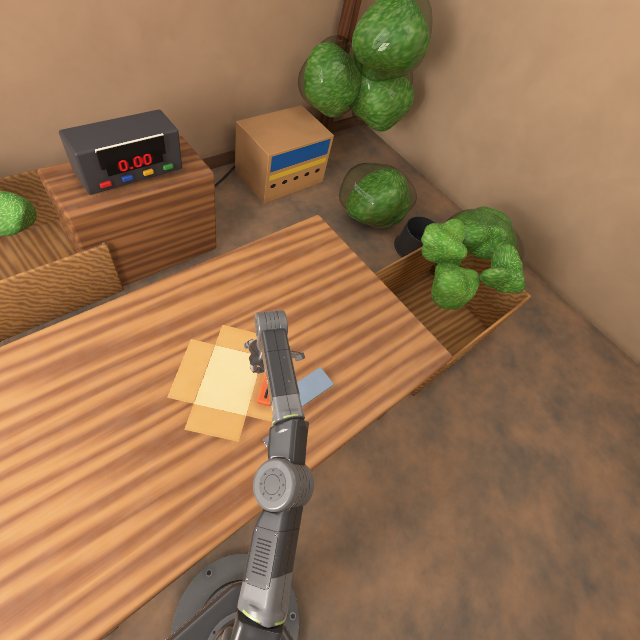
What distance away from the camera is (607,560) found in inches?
77.95

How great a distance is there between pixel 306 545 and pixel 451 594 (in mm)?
680

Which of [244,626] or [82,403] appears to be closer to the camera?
[244,626]

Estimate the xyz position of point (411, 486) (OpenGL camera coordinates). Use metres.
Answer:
(0.455, -0.828, -1.982)

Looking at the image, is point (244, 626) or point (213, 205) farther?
point (213, 205)

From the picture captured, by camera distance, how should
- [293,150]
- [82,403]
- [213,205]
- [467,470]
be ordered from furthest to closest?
[293,150] > [213,205] > [467,470] > [82,403]

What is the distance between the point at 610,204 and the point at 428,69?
1.583 m

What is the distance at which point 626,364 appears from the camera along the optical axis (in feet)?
8.863

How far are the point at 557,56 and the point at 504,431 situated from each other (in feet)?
7.143

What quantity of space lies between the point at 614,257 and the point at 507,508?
5.649 ft

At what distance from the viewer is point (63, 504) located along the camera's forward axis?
1.058 m

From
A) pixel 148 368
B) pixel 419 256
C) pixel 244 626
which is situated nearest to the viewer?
pixel 244 626

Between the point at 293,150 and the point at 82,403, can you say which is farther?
the point at 293,150

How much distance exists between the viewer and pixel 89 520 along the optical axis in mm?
1051

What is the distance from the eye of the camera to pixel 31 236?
227.8 centimetres

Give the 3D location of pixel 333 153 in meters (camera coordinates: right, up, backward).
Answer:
(0.112, 1.381, -3.306)

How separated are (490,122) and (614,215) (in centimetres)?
101.1

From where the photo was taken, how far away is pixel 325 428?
4.294 feet

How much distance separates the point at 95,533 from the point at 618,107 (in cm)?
304.5

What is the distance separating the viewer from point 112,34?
6.329ft

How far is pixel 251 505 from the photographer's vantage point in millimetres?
1145

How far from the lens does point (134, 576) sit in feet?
3.306

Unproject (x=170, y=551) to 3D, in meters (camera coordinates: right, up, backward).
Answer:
(-0.394, -0.610, -1.050)
